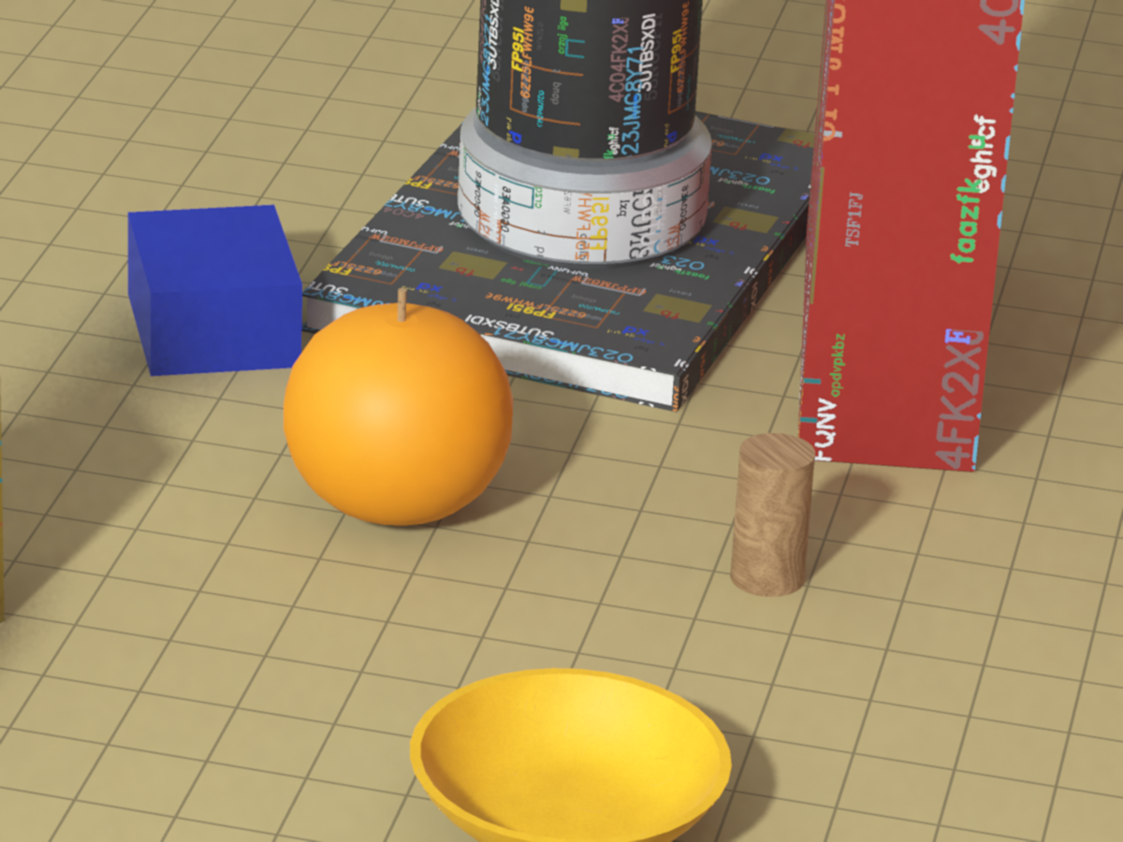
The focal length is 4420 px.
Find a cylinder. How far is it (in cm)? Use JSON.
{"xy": [772, 515], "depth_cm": 131.2}
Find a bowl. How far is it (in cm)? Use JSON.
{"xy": [569, 759], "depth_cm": 123.6}
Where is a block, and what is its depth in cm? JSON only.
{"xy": [213, 290], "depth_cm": 141.8}
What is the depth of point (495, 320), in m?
1.444
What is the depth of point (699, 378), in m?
1.442
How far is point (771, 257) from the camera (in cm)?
149.9
